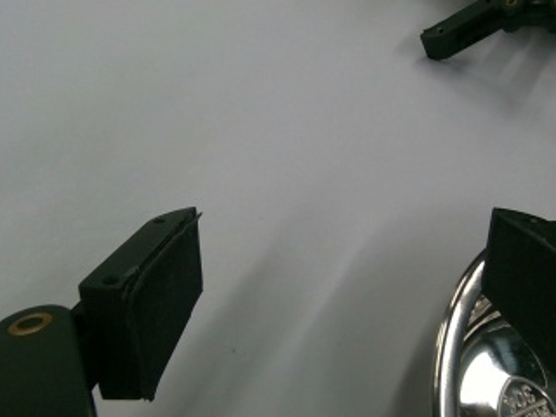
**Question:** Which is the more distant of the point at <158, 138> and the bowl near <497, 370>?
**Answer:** The point at <158, 138>

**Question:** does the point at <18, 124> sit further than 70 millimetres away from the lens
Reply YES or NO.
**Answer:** YES

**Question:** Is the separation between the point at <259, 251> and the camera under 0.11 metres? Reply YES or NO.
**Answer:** NO

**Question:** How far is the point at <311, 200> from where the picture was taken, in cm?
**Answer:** Roughly 17 centimetres

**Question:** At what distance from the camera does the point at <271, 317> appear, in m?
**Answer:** Roughly 0.15 metres

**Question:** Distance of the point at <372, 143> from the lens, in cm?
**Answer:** Roughly 19 centimetres

